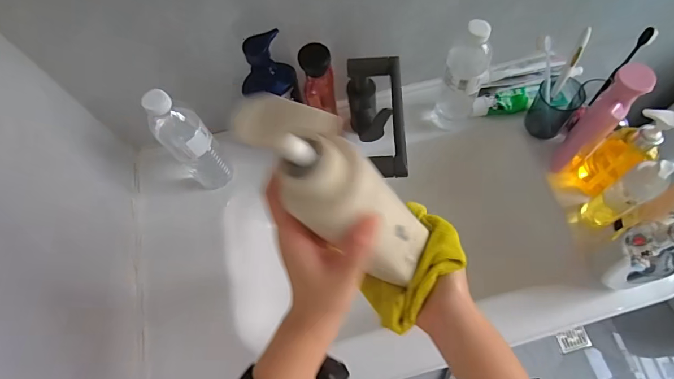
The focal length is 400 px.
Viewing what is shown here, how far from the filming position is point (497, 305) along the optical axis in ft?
2.59

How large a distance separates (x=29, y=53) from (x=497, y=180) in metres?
0.81

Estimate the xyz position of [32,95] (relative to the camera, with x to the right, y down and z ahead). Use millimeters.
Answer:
(-367, -116, 513)

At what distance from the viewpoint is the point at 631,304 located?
0.59 metres

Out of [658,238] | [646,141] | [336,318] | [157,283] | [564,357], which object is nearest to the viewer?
[336,318]

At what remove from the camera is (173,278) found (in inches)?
25.91

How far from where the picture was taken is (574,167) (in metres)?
0.63

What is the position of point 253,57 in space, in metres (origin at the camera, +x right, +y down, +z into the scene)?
(-0.103, -0.167, 0.509)

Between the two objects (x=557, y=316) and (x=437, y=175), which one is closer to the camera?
(x=557, y=316)

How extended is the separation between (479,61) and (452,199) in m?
0.44

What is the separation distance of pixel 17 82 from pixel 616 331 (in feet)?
5.06

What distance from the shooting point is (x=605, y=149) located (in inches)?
22.82

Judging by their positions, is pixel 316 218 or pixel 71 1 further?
pixel 71 1

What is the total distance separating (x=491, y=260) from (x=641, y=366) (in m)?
0.73

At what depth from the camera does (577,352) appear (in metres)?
1.21

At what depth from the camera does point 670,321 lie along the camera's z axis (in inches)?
45.01

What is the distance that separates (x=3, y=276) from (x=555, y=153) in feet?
2.41

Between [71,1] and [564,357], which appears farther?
[564,357]

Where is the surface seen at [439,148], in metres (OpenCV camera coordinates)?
(0.243, -0.097, 0.912)

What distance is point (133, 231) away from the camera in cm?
67.4

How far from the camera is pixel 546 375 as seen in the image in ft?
3.94

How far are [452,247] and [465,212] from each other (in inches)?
22.72

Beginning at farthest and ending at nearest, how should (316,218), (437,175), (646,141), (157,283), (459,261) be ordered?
1. (437,175)
2. (157,283)
3. (646,141)
4. (459,261)
5. (316,218)
